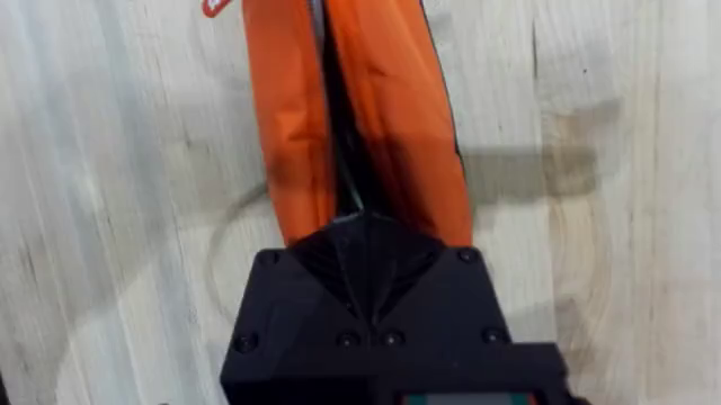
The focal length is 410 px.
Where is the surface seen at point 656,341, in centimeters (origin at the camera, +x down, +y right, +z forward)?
(8.9, 17.9, 25.3)

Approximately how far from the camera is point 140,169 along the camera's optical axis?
259 millimetres

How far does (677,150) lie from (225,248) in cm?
27.5

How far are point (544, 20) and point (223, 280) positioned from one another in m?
0.25

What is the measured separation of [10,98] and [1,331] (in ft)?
0.53

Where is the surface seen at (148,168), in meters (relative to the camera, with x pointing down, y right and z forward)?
(-0.018, -0.136, 0.259)

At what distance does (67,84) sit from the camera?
254 mm

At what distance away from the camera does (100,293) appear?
0.902ft

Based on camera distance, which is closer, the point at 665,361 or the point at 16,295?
the point at 665,361

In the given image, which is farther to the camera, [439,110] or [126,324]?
[126,324]

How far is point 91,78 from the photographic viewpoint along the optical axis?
0.827 ft

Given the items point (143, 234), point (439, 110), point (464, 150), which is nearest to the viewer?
point (439, 110)

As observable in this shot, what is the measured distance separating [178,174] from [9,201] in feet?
0.39

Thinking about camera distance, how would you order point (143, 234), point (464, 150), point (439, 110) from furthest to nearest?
point (143, 234)
point (464, 150)
point (439, 110)

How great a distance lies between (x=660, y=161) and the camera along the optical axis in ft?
0.78

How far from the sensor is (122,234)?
267mm

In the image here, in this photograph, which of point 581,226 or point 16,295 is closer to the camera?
point 581,226

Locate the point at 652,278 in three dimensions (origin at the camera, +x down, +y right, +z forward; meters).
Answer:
(0.049, 0.172, 0.247)

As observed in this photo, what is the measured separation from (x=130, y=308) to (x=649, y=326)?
33.2 centimetres

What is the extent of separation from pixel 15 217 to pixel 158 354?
0.13 m

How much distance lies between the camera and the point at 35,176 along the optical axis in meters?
0.27

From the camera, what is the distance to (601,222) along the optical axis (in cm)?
24.4

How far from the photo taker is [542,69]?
23.3 centimetres
